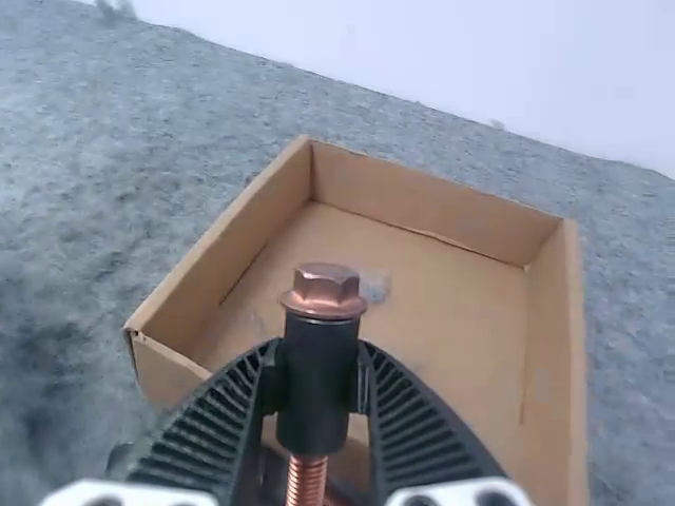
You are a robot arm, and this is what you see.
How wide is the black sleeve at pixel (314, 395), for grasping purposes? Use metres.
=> 0.018 metres
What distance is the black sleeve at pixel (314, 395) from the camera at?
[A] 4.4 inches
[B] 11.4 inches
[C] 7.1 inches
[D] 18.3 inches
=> A
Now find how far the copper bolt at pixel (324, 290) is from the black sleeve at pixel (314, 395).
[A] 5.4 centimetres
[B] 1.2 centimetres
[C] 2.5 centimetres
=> C
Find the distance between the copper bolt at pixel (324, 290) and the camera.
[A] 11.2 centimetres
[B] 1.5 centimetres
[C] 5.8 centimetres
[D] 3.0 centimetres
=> A
